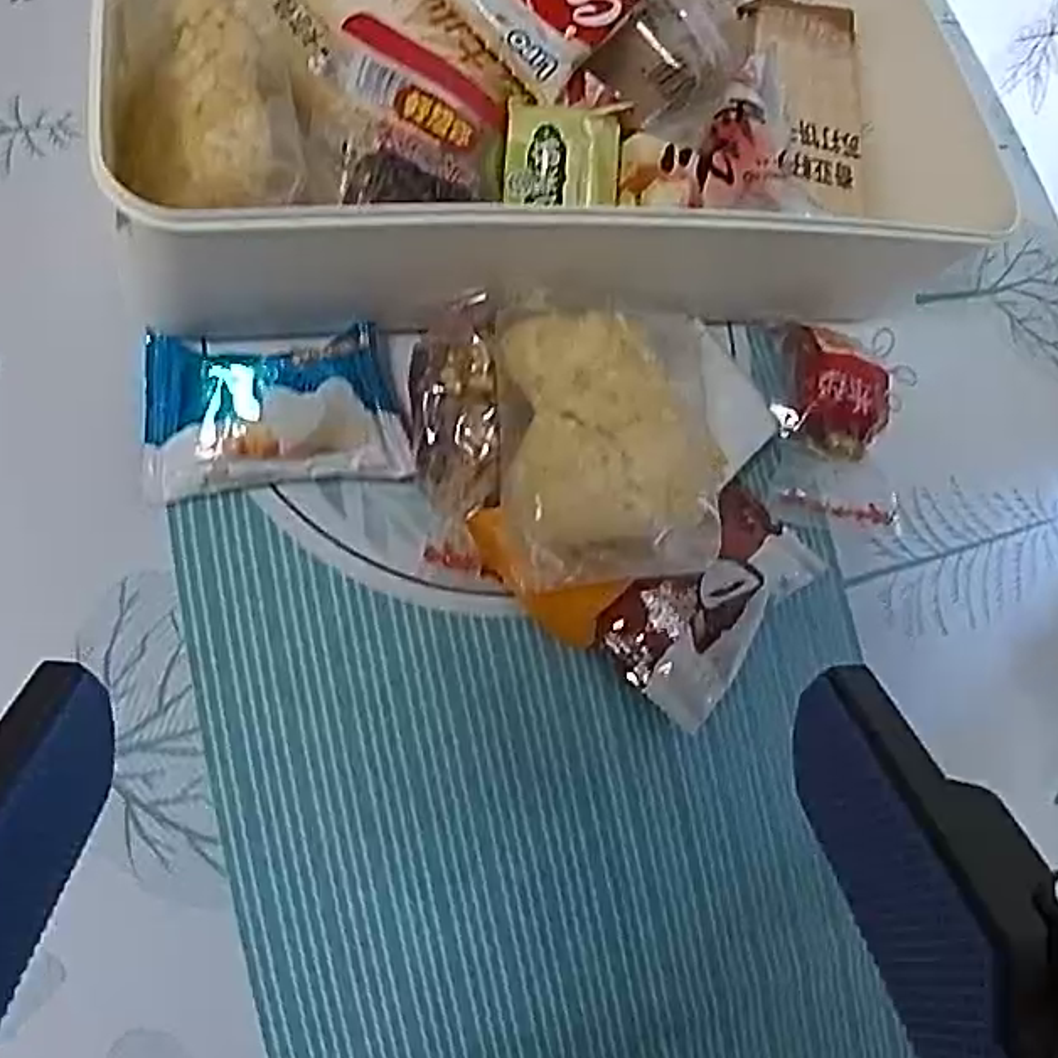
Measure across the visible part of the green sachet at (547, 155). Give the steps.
Real size ≈ 4.0 cm
Edge pixels: (502, 154), (620, 159)
Apparent size = √((620 - 502)² + (159 - 154)²) = 118 px
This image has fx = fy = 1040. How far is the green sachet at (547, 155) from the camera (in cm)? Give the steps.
Distance from the camera = focal length × real size / apparent size = 1040 × 4.0 / 118 = 35.3 cm
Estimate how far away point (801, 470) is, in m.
0.366
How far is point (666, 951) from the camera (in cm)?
28.9
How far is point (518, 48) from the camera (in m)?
0.350
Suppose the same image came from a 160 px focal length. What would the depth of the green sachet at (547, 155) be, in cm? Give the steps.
Distance from the camera = focal length × real size / apparent size = 160 × 4.0 / 118 = 5.4 cm
